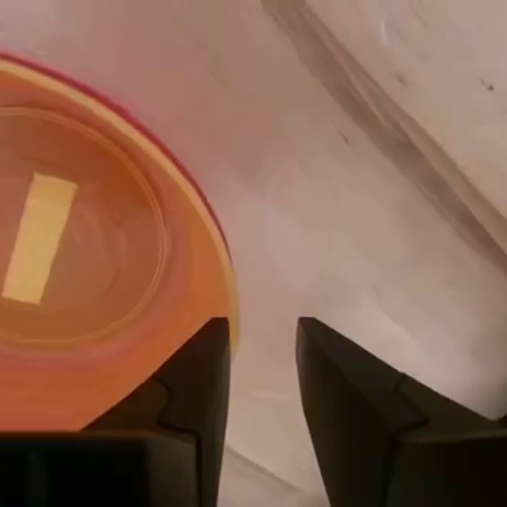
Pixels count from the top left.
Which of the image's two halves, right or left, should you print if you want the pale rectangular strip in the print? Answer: Left.
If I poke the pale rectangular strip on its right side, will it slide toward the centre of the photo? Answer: No.
